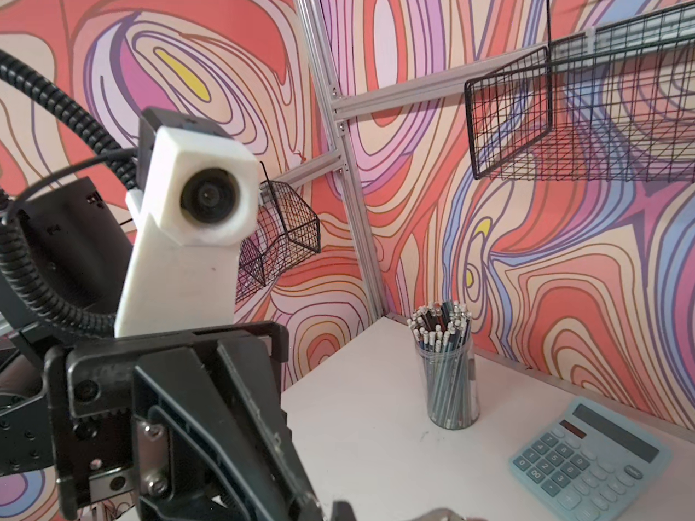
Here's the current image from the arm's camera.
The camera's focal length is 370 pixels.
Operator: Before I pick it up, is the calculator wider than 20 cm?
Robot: no
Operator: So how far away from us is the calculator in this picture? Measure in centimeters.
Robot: 47.2 cm
